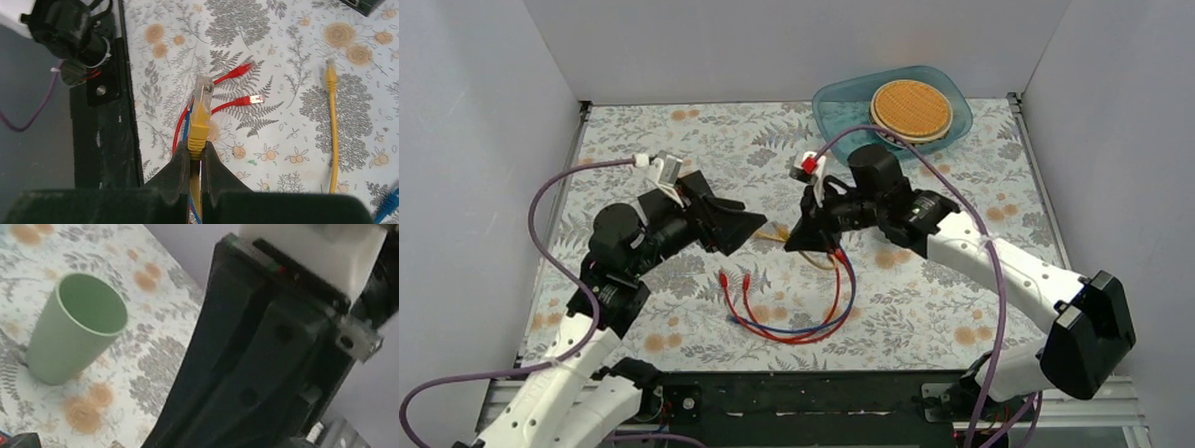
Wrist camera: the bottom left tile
I need the length of the green cup near [74, 326].

~0.117 meters

What width must the gripper clear to close on the green cup near [74, 326]?

~0.068 meters

What is the distance between the camera and the green cup near [74, 326]?

~0.451 meters

